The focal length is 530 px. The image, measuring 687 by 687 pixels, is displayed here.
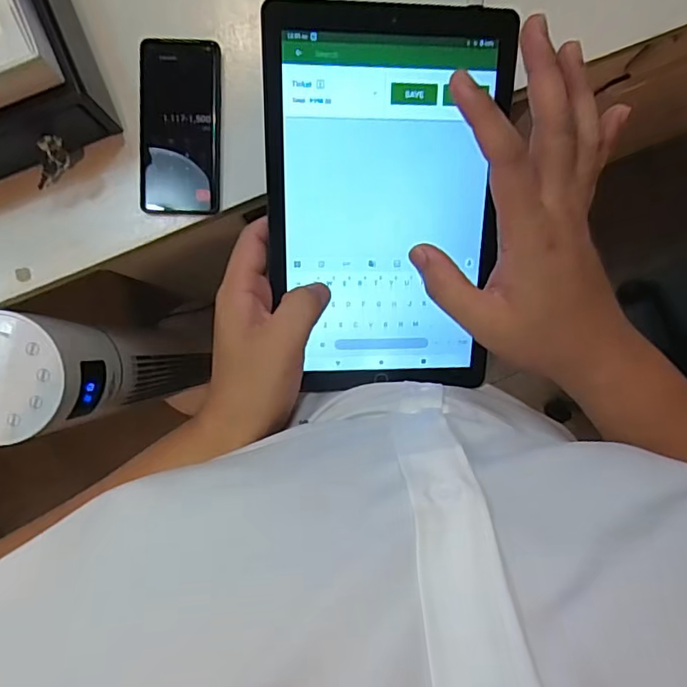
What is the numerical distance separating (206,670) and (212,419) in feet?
0.64

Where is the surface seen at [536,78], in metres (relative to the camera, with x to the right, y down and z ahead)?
(0.102, -0.139, 0.285)

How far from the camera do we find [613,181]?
1.41 metres

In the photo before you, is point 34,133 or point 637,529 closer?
point 637,529

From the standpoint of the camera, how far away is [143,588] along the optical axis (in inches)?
7.07

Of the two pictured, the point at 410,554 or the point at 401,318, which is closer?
the point at 410,554

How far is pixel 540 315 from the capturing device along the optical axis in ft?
0.97

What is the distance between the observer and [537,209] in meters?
0.28

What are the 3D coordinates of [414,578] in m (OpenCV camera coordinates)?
(0.024, 0.079, 0.177)

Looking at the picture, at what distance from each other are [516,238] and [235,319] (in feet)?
0.57

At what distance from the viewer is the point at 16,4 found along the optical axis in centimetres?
40.4

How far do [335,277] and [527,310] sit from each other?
0.13 meters

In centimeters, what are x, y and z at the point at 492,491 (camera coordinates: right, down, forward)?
(6.0, 6.0, 21.3)

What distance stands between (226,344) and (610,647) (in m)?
0.26

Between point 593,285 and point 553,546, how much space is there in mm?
175

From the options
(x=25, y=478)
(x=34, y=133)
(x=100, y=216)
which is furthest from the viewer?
(x=25, y=478)

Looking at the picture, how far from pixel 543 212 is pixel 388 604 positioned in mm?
210

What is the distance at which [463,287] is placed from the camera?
0.31 metres

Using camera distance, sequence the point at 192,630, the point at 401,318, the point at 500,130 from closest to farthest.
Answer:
1. the point at 192,630
2. the point at 500,130
3. the point at 401,318

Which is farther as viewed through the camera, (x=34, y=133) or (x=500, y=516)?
(x=34, y=133)

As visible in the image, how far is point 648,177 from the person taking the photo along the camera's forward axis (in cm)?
133.3

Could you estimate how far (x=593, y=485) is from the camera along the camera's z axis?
0.700 ft

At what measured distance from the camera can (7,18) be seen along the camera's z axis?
1.319 ft
